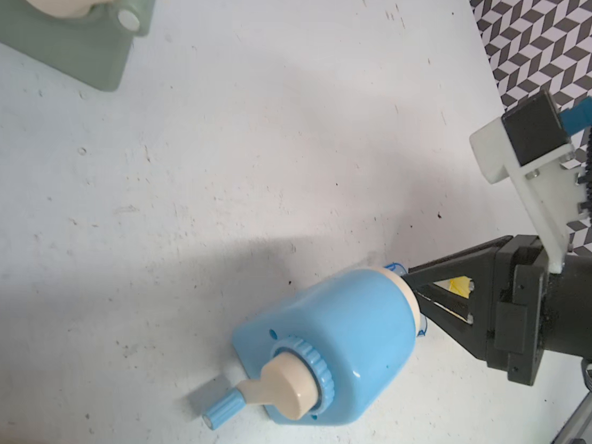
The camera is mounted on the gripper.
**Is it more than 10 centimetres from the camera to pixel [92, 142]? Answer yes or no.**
yes

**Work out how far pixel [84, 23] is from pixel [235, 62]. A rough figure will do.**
13 centimetres

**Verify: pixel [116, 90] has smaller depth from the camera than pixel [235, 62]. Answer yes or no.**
yes

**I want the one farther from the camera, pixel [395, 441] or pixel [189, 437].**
pixel [395, 441]

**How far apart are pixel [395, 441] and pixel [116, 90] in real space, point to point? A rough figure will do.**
28 centimetres

